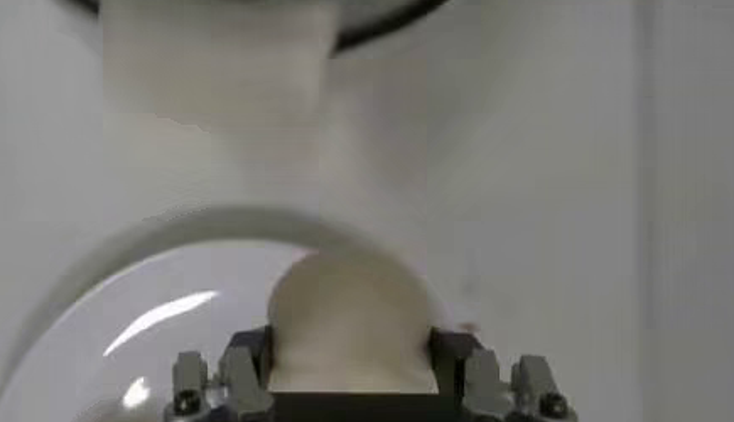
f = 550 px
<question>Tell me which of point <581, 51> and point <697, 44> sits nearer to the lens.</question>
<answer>point <697, 44></answer>
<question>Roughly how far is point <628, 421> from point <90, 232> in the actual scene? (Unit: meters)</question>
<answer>0.451</answer>
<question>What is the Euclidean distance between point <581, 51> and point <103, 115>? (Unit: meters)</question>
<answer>0.418</answer>
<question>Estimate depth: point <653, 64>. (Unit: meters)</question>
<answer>0.474</answer>
